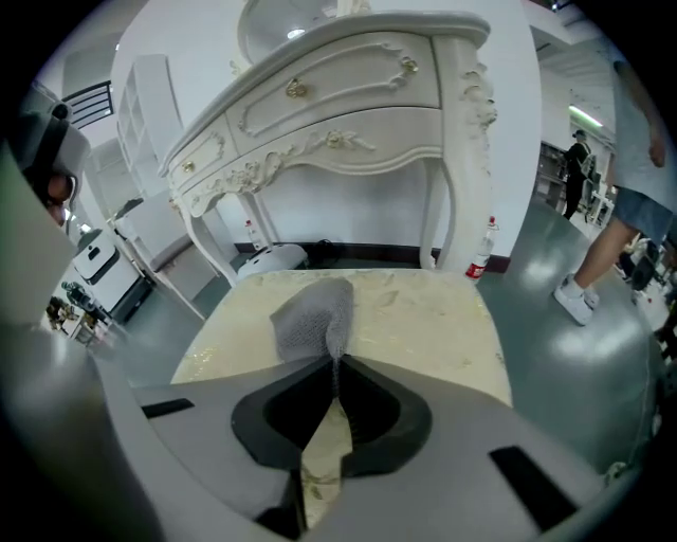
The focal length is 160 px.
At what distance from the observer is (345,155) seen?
0.687ft

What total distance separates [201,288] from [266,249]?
76.6 cm

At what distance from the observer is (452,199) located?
8.43 inches

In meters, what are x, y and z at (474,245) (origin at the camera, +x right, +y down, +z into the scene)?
(0.236, -0.049, 0.224)

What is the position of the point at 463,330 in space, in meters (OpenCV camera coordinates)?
(0.110, 0.050, 0.113)

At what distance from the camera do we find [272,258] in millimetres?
631

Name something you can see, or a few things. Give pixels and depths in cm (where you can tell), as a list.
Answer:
- white carved dressing table [349, 96]
- bottle [483, 249]: 50.0 cm

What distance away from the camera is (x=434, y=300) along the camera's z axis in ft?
0.461

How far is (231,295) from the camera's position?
204 mm

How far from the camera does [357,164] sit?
0.213m

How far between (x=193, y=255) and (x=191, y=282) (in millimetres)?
189

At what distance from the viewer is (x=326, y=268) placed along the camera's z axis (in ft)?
2.980

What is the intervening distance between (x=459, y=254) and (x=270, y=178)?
407mm

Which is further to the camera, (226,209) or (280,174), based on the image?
(226,209)

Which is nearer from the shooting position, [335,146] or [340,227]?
[335,146]

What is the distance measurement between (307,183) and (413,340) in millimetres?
815

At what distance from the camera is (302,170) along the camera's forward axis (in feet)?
2.255

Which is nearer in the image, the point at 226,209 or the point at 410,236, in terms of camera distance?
the point at 410,236
